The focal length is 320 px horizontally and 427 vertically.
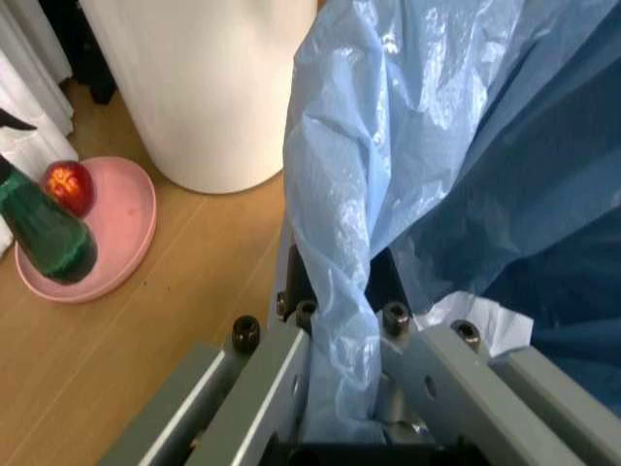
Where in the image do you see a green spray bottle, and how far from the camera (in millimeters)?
[44,234], 429 millimeters

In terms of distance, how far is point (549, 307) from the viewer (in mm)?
220

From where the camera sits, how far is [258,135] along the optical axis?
509mm

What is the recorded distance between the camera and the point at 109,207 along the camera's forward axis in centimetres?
54.9

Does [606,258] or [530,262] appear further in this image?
[530,262]

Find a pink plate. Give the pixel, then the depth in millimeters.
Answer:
(127,234), 529 millimeters

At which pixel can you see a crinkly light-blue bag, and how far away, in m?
[408, 146], 0.121 m

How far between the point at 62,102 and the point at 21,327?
1.065ft

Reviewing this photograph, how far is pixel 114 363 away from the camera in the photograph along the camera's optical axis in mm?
455

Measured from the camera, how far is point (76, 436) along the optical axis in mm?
417

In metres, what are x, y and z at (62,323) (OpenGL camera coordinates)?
(-0.375, -0.101, -0.474)

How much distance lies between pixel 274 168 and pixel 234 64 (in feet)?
0.61

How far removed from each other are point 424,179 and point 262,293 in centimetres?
41.2

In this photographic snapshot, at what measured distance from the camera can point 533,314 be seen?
228mm

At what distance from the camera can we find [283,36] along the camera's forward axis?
426 mm

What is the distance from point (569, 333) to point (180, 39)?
431 millimetres

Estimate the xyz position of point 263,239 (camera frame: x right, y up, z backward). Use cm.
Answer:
(-7.9, -0.6, -55.1)

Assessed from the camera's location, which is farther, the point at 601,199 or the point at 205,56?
the point at 205,56

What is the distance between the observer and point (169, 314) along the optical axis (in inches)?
19.25

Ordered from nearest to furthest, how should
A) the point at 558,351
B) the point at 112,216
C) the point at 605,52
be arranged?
the point at 605,52
the point at 558,351
the point at 112,216
